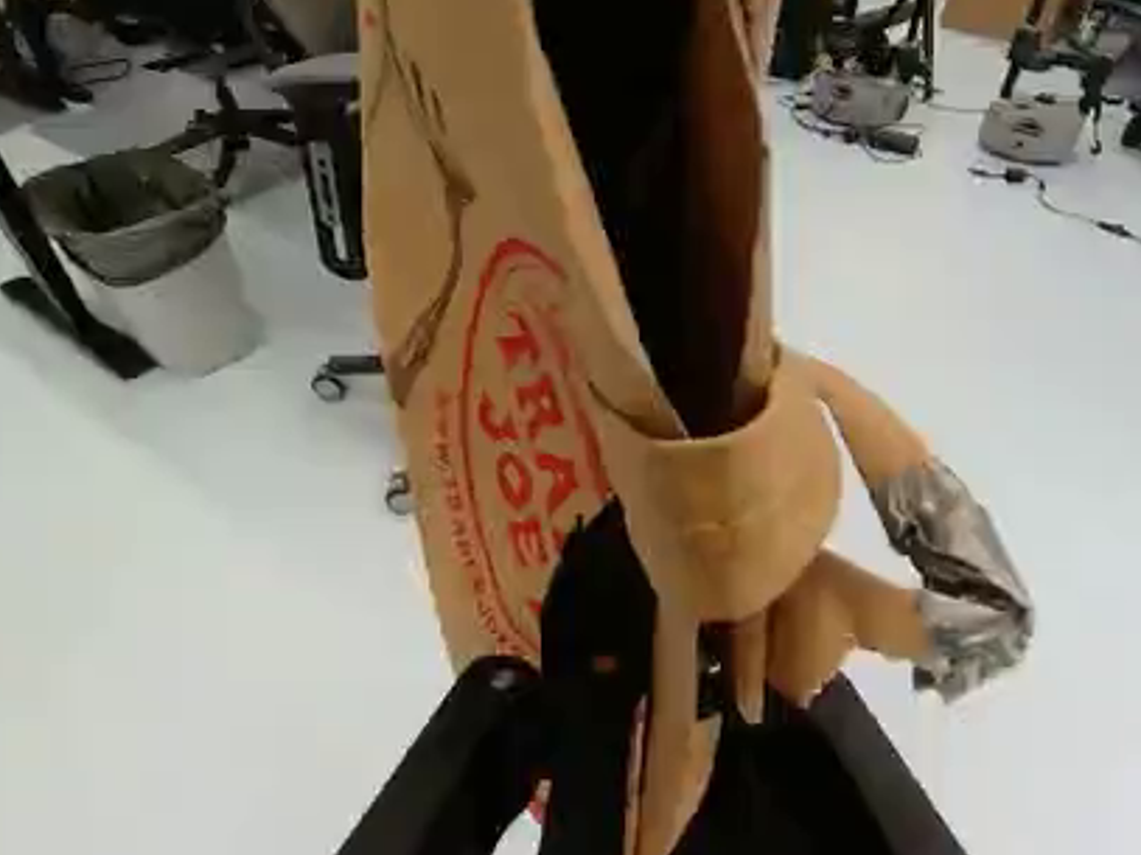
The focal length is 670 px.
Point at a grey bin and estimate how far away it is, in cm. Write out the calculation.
Pixel: (172, 267)
Edges: (100, 295), (222, 205)
Size in the image = √((222 − 100)² + (295 − 205)²) = 152 px
Physical size ≈ 30.2 cm
Depth = focal length × physical size ÷ size in the image = 670 × 30.2 ÷ 152 = 133.1 cm
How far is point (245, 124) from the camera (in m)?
2.258
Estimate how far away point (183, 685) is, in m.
0.988
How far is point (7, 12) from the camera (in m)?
2.660
